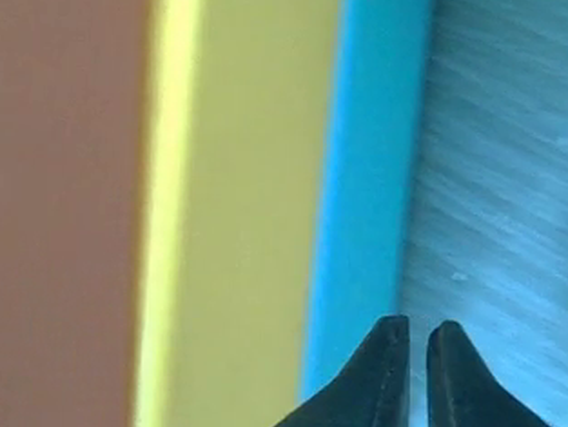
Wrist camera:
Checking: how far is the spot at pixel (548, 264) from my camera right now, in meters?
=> The depth is 0.271 m.
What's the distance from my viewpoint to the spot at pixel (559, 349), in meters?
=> Estimated at 0.270 m.
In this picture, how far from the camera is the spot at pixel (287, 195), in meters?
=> Roughly 0.212 m from the viewpoint.
